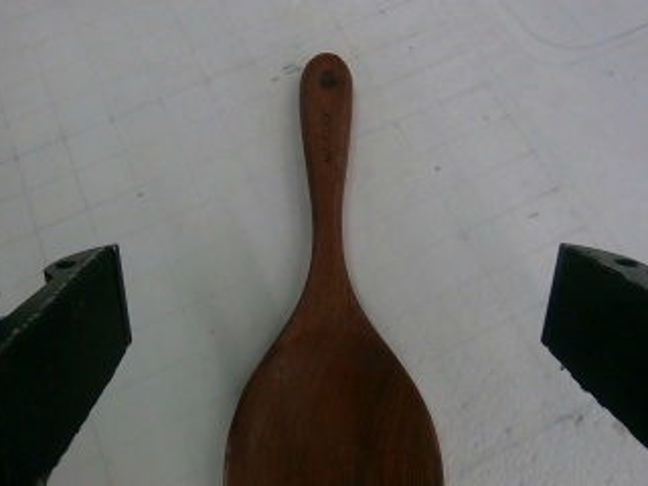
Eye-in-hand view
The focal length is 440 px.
[request] Let me know whether the spoon at (329, 335) is farther from the camera than 7 cm. Answer yes or no.
[reply] yes
[request] Give me the depth of point (476, 436). (Unit: centimeters) Roughly is fine.
[reply] 17 cm
[request] distance camera point (148, 96)
(Unit: centimeters) Roughly is fine.
[reply] 20 cm
[request] Determine the distance from the spoon at (329, 335) to point (211, 120). (Unit: centimeters) Roughly is fine.
[reply] 11 cm
[request] how far away is point (638, 363) from the camera in this shot
(Unit: centimeters) Roughly is fine.
[reply] 8 cm
